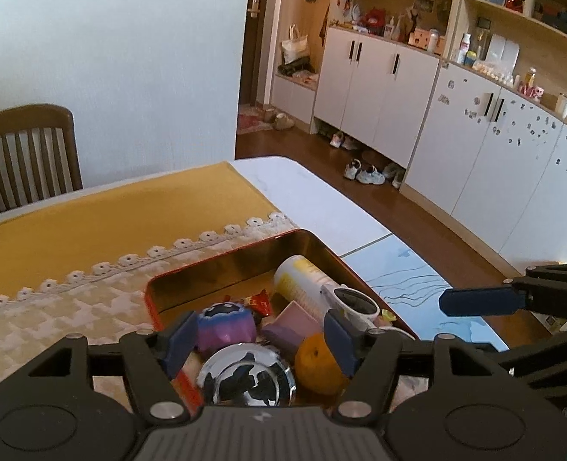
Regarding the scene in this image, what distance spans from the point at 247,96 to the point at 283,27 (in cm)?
78.0

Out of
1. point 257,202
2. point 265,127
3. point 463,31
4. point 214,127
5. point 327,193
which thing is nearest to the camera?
point 257,202

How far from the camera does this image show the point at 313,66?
2687 mm

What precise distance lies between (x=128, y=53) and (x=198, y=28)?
0.871 ft

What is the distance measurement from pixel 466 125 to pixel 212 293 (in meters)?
1.805

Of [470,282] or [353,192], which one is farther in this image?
[353,192]

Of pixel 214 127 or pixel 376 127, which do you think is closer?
pixel 214 127

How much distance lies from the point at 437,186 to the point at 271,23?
200.2 cm

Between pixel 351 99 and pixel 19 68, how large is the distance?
206.4 cm

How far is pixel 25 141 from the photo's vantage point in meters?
0.753

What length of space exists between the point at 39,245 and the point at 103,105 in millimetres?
799

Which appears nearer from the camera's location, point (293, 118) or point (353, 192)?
point (353, 192)

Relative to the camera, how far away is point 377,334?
0.341 feet

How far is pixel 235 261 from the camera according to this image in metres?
0.307

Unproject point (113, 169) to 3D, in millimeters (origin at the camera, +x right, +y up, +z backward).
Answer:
(-642, 237, -1078)

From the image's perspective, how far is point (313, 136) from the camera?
2641 millimetres

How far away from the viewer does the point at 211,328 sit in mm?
237

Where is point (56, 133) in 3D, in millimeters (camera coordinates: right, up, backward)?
(-669, 297, -745)

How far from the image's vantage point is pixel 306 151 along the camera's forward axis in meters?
2.411

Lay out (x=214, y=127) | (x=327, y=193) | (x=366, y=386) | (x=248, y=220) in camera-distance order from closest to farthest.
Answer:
(x=366, y=386) < (x=248, y=220) < (x=327, y=193) < (x=214, y=127)

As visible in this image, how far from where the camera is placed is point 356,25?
2.081 meters

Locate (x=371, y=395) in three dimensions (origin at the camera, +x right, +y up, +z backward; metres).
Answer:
(0.020, -0.037, -0.063)

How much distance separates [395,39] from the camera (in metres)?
1.965
